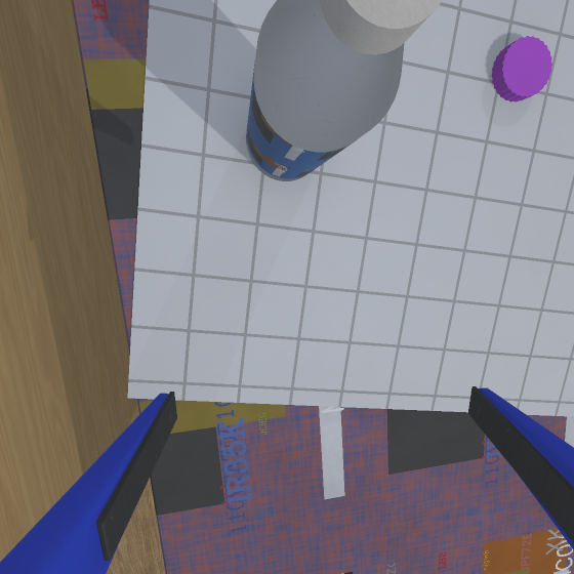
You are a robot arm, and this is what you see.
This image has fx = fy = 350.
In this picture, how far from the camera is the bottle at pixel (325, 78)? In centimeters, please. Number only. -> 11.1
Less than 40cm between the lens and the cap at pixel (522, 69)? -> yes
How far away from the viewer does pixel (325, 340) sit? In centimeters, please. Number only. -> 28.9
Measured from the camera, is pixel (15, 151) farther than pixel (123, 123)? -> yes
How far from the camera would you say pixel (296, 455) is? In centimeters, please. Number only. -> 30.5
